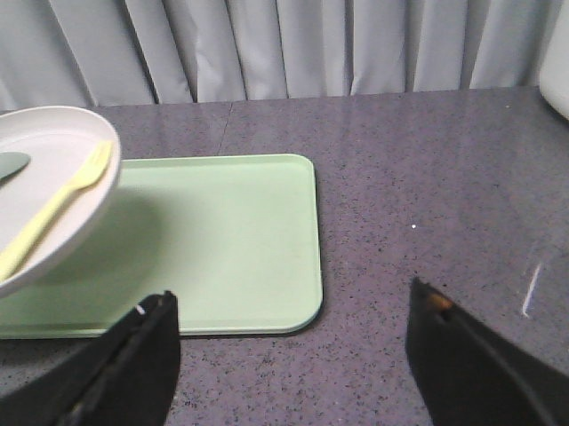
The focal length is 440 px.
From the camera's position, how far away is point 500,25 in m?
0.643

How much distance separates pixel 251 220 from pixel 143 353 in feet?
1.223

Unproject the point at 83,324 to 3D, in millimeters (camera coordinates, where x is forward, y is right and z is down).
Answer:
(366, -164, 101)

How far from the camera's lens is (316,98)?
2.344 ft

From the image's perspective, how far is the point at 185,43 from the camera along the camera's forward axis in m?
0.688

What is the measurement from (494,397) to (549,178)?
20.00 inches

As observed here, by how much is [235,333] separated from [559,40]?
1.807 feet

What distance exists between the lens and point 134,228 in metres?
0.461

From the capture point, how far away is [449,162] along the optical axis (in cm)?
53.9

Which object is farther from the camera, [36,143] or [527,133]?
[527,133]

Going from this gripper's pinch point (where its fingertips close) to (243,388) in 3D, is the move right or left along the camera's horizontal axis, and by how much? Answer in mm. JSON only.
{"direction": "left", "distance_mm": 31}

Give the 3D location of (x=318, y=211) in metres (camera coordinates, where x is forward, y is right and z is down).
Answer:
(0.477, 0.040, 0.010)

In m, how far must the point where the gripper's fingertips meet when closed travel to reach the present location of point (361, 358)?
0.239

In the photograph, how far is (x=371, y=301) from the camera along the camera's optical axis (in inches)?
14.75

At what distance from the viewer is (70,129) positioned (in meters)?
0.437

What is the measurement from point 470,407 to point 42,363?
0.354 m

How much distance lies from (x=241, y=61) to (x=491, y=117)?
15.10 inches

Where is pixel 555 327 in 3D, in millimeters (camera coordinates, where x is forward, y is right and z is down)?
(343, 213, 97)

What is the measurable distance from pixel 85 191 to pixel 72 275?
92 mm

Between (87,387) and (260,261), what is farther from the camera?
(260,261)

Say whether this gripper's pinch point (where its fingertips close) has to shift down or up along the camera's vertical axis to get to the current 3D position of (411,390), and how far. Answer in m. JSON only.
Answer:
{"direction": "down", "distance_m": 0.100}

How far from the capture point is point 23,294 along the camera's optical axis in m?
0.397

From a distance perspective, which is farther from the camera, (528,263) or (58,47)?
(58,47)

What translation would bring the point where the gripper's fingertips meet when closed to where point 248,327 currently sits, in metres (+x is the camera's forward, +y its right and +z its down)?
(0.232, -0.029, 0.067)

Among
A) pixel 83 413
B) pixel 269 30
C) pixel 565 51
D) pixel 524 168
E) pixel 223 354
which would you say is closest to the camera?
pixel 83 413

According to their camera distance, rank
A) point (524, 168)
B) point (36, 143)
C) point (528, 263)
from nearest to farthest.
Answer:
point (528, 263) < point (36, 143) < point (524, 168)

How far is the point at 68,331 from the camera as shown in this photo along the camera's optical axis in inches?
14.01
